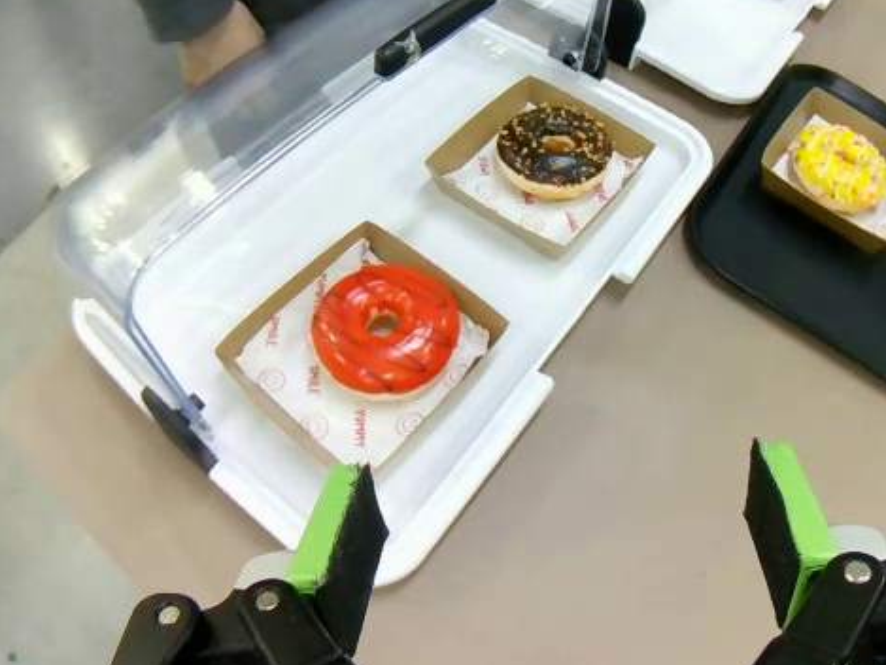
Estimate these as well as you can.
Keeping the yellow donut located at (841, 169) where it is, which way must the chocolate donut located at (552, 150) be moved to reach it, right or left?
a: left
b: right
Answer: b: right
Does the chocolate donut located at (552, 150) have a width larger than 2 in?
a: No
b: Yes
Answer: b: Yes
